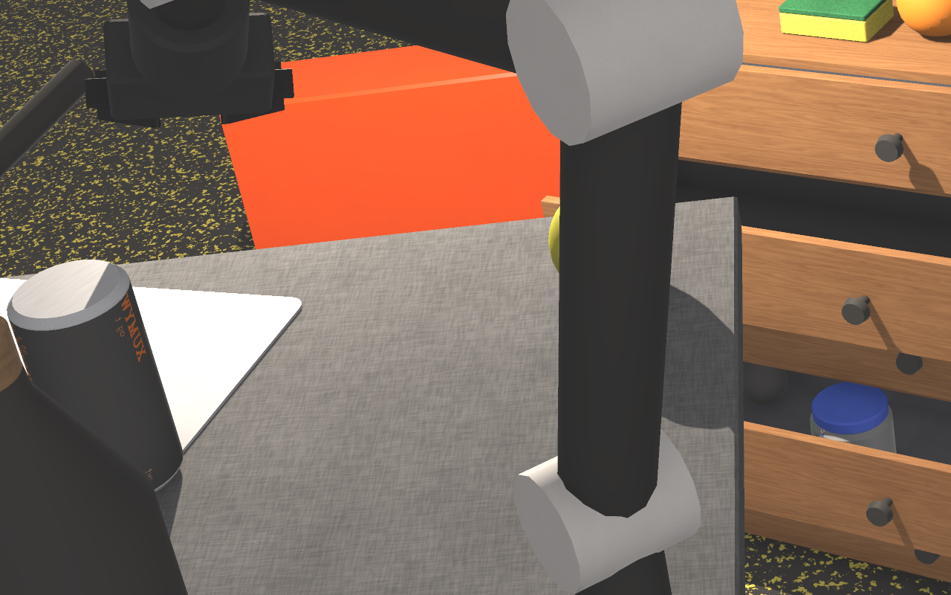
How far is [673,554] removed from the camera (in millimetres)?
1041

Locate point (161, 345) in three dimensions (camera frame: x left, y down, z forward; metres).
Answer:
(0.191, 0.029, 1.299)

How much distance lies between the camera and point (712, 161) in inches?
87.77

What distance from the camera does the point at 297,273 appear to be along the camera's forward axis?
53.11 inches

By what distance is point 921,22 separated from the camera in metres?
2.07

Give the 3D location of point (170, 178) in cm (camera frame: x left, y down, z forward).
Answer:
(51.4, -20.0, 360.4)

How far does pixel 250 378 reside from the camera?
4.106 feet

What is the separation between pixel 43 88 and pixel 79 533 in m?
0.70

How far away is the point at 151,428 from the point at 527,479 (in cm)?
34.9

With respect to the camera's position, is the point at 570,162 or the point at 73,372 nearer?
the point at 570,162

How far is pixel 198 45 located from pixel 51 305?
6.42 inches

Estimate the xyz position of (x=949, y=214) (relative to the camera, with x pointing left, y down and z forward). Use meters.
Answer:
(-0.501, -0.088, 2.262)

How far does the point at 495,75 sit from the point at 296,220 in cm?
34.0

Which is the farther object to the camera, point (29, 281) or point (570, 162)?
point (29, 281)

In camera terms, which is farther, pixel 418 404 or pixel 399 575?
pixel 418 404

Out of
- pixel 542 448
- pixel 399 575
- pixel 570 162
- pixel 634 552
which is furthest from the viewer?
pixel 542 448

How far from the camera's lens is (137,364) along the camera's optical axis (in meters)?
1.13

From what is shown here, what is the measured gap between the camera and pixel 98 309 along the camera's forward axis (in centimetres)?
110.3

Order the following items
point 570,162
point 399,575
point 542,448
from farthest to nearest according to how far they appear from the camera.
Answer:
point 542,448
point 399,575
point 570,162

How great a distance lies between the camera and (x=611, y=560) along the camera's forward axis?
850mm

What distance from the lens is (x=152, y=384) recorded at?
1.15m

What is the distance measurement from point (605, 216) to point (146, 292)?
688mm

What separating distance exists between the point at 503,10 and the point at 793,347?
163.1 cm
